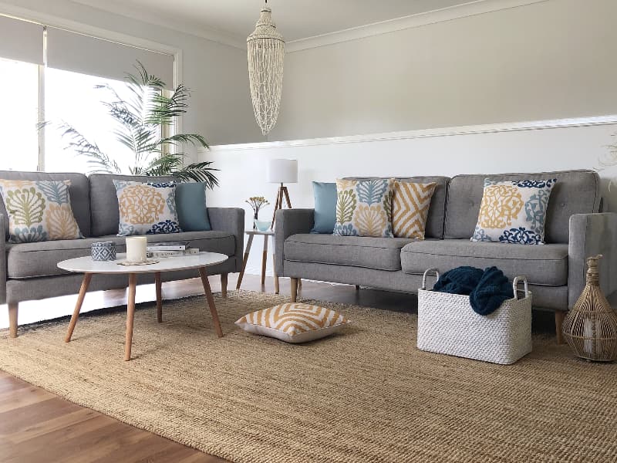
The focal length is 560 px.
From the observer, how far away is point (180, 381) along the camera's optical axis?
227 centimetres

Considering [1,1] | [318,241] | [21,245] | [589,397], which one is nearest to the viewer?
[589,397]

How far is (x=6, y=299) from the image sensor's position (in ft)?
9.70

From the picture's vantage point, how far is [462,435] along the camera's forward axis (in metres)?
1.76

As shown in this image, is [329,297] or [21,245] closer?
[21,245]

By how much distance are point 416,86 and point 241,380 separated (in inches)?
181

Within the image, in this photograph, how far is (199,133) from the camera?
6.36 metres

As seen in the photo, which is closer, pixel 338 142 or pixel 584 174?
pixel 584 174

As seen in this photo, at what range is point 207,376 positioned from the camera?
2338 mm

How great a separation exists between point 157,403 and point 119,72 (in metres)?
4.36

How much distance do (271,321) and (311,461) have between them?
1.32m

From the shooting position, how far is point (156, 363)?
2.52 m

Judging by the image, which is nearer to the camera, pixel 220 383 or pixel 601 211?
pixel 220 383

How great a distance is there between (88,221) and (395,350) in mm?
2357

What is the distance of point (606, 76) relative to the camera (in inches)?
193

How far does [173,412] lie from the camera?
1950mm

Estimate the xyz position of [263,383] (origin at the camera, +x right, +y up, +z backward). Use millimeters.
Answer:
(-181, -610, -2246)

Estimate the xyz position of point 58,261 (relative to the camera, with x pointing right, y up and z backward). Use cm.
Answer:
(-139, -17, -312)

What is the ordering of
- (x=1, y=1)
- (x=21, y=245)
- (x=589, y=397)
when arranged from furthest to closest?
1. (x=1, y=1)
2. (x=21, y=245)
3. (x=589, y=397)

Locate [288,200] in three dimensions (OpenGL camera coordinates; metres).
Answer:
(-0.18, 0.28, -5.11)

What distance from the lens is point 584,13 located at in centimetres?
500

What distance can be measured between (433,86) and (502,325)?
4.01m

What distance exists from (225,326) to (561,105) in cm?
381
